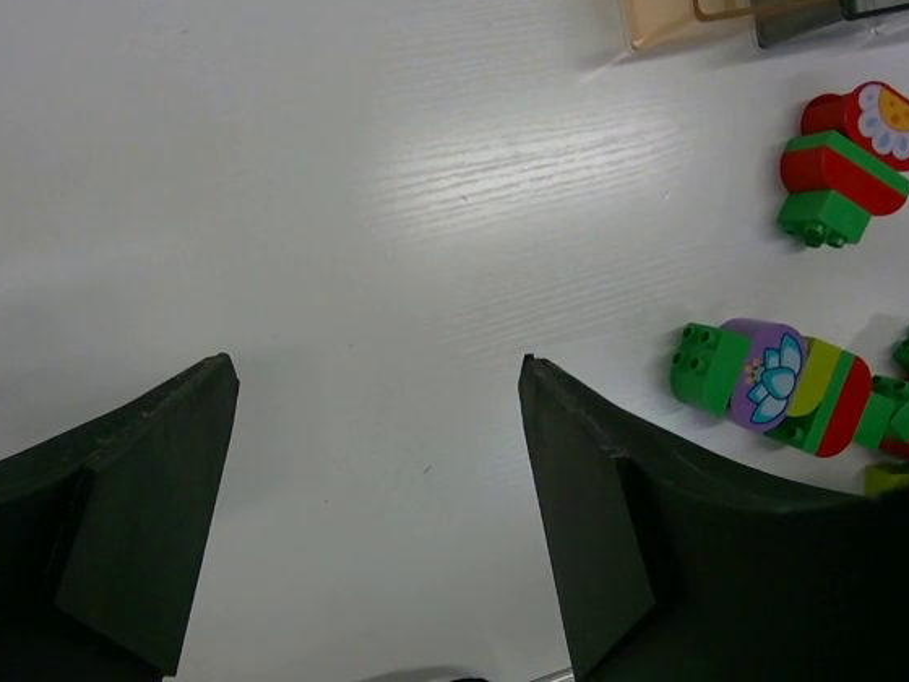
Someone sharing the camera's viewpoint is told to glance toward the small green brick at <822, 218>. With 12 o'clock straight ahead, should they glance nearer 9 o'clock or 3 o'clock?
3 o'clock
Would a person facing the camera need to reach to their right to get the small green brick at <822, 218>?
No
